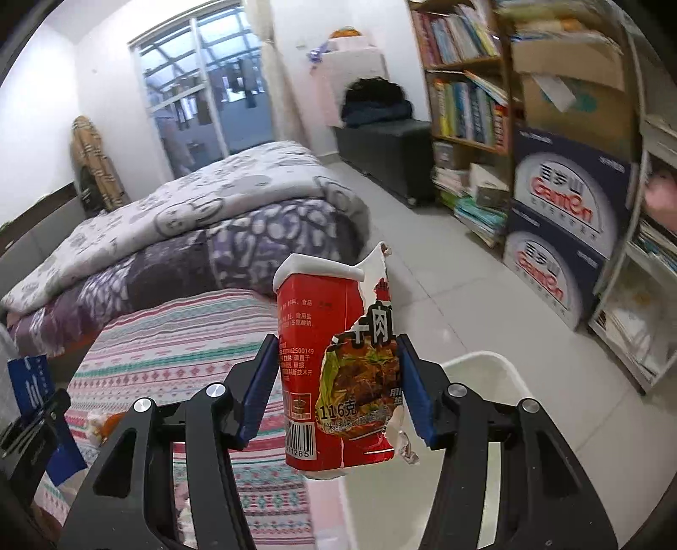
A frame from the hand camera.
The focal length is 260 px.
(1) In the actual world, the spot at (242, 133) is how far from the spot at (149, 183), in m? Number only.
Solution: 1.114
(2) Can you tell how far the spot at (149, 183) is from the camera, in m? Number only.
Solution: 2.051
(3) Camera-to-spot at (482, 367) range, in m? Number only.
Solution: 0.273
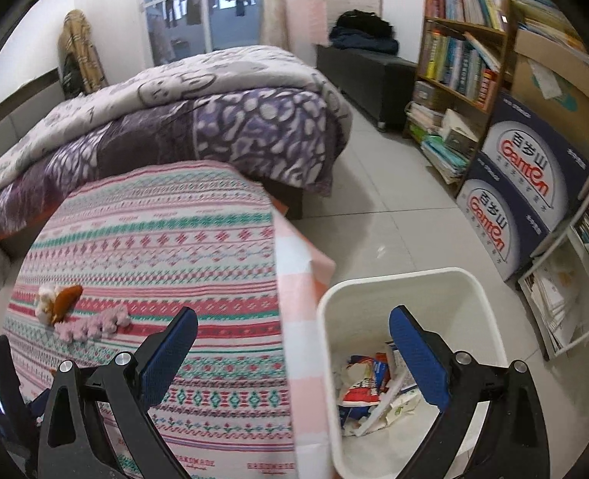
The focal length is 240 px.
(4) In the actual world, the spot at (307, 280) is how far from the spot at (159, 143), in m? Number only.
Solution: 0.411
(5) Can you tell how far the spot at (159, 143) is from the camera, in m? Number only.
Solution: 0.405
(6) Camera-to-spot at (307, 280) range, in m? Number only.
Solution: 0.252
